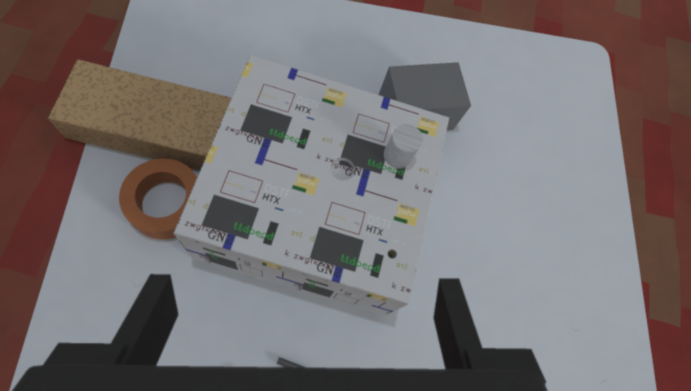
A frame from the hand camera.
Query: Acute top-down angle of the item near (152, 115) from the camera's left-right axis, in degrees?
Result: 11
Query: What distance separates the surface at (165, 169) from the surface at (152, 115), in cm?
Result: 3.7
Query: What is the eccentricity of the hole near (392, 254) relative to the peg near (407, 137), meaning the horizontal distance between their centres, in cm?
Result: 6.3
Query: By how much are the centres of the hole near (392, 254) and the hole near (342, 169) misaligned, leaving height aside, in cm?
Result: 5.9
